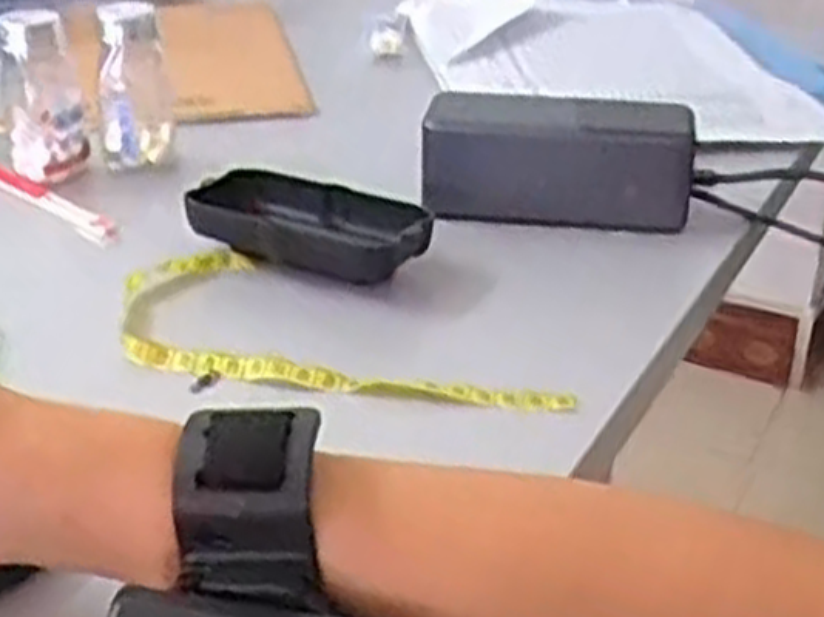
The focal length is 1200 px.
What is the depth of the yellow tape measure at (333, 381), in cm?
48.1
